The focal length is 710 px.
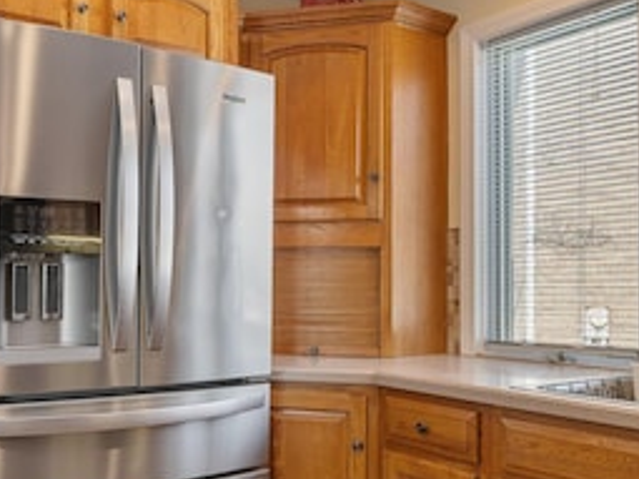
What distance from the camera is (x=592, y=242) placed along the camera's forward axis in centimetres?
262

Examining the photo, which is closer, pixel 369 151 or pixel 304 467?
pixel 304 467

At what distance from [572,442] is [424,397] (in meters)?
0.44

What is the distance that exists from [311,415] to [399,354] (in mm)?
573

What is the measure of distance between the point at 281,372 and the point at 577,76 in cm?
144

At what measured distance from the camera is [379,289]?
2.72m

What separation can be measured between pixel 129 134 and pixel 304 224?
1.08 metres

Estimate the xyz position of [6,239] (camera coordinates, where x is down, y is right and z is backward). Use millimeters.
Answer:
(-1, -771, -1621)

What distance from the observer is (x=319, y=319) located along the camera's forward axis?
2.73m

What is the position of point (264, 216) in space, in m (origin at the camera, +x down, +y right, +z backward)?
(-0.06, -0.18, -2.10)

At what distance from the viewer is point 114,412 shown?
1687 millimetres

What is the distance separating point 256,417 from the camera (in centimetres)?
207

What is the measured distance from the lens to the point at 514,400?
1.91 m

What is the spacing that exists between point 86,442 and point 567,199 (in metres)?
1.86

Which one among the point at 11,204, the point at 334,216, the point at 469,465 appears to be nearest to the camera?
the point at 11,204

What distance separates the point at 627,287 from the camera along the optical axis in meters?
2.52

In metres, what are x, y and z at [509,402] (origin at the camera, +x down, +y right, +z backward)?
(0.42, 0.46, -1.92)

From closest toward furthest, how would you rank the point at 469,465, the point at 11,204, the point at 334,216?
the point at 11,204 → the point at 469,465 → the point at 334,216

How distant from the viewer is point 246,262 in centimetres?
204

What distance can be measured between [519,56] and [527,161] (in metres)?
0.39

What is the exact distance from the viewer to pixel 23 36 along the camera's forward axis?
5.22 feet

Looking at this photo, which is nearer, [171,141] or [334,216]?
[171,141]

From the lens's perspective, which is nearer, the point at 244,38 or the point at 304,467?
the point at 304,467
